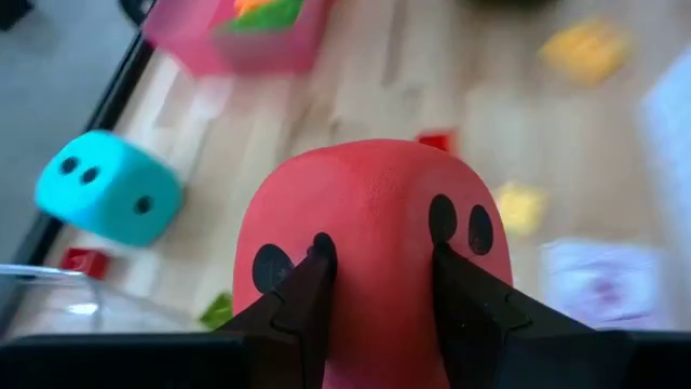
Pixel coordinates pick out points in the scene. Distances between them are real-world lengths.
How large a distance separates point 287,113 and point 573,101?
277mm

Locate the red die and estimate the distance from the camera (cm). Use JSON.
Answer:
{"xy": [373, 231], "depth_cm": 9.3}

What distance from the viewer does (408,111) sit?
34.6 cm

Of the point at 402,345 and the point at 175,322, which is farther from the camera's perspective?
the point at 175,322

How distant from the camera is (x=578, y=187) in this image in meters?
0.282

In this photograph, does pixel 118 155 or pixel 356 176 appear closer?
pixel 356 176

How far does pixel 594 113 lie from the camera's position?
30.6 cm

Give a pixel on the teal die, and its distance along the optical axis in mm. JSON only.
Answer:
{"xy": [109, 187], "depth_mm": 280}

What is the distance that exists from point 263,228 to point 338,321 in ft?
0.154

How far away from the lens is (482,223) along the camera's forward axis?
12.5cm

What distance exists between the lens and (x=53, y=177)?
0.295m

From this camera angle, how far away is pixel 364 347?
8.6 centimetres

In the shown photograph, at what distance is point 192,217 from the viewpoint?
13.58 inches

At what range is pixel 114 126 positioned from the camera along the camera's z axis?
1.381 feet

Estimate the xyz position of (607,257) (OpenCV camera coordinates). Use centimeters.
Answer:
(17.9, 4.1, 24.0)

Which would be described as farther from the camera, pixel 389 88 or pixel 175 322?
pixel 389 88

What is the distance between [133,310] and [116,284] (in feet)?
0.117

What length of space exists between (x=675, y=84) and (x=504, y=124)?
120mm

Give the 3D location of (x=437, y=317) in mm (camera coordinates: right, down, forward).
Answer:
(23, 31, 91)
